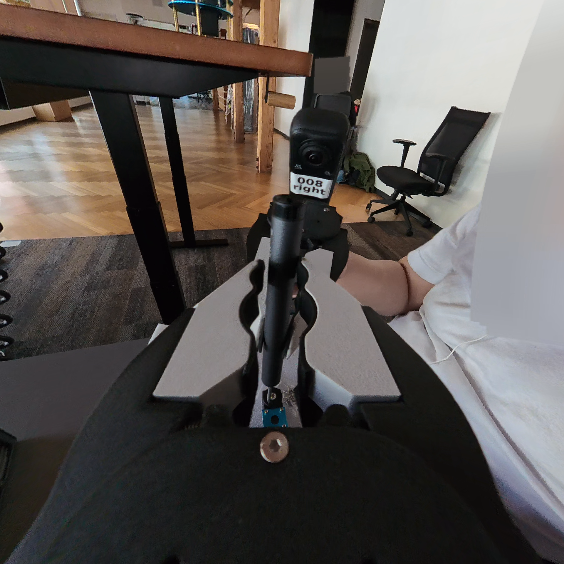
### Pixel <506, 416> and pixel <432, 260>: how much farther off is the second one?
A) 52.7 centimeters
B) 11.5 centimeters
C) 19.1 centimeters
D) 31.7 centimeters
B)

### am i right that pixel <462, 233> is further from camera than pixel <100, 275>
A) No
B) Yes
A)

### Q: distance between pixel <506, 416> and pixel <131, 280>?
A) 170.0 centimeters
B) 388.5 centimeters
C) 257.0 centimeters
A)

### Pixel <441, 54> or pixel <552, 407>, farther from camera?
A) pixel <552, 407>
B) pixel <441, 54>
B)

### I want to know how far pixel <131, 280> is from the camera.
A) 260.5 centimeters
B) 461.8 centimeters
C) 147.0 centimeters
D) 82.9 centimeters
C)

